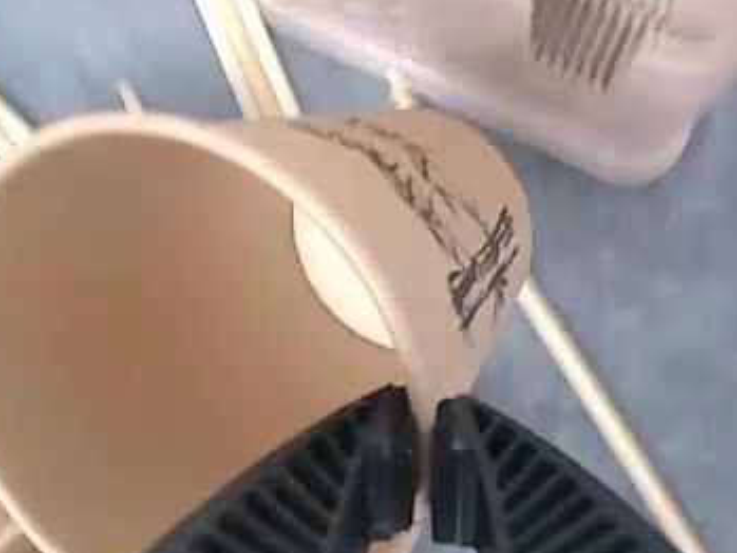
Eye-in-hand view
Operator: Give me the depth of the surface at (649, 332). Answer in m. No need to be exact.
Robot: 0.28 meters
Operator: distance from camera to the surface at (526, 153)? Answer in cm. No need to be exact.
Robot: 29 centimeters
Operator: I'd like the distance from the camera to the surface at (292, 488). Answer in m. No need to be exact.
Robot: 0.11 meters
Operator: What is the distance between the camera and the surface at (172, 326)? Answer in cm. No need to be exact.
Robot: 20 centimeters
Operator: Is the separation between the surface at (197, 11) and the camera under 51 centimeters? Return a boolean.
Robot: true
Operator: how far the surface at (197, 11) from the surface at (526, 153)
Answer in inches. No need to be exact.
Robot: 4 inches
